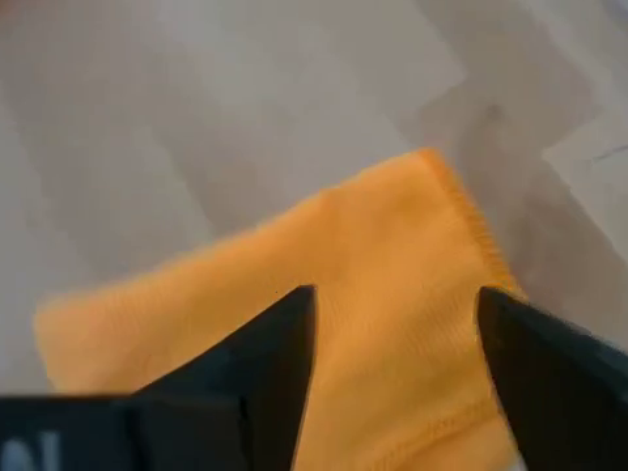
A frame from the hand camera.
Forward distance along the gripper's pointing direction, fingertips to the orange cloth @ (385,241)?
Approximately 0.060 metres
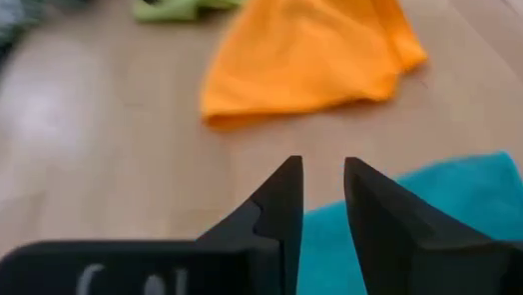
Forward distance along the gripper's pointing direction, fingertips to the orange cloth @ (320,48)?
Approximately 0.183 metres
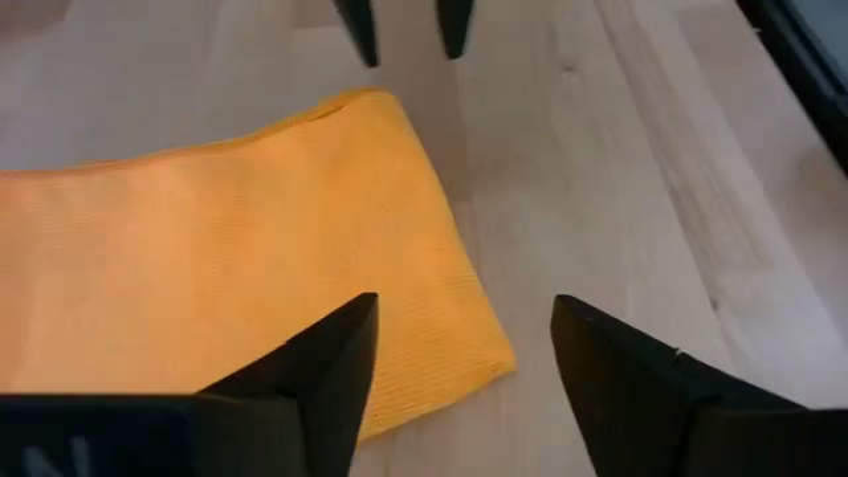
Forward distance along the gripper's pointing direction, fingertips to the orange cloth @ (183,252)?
Approximately 0.076 metres
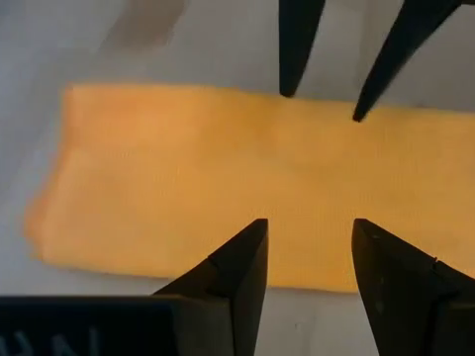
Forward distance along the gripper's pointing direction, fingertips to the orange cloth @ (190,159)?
Approximately 0.074 metres
